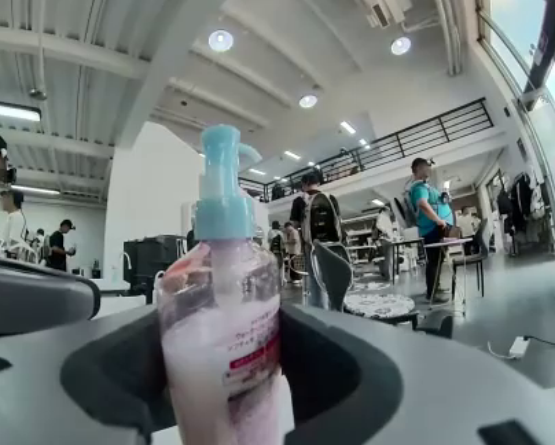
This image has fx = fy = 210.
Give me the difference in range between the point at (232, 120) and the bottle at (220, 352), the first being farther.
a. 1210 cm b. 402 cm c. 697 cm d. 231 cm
c.
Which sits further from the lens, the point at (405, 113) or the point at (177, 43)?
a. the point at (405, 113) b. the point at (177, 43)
a.
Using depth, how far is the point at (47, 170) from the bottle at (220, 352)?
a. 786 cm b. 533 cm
b.
